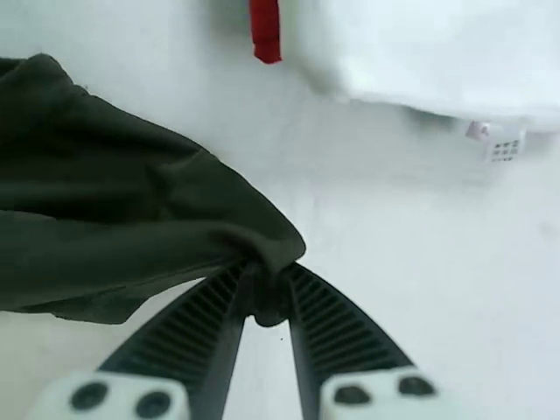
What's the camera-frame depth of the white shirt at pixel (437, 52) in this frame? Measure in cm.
10.7

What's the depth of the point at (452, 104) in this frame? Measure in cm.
11.3

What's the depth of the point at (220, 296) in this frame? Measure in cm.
10.9

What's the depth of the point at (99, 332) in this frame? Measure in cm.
17.6

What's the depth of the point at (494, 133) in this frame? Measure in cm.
14.8

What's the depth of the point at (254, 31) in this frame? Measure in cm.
13.4

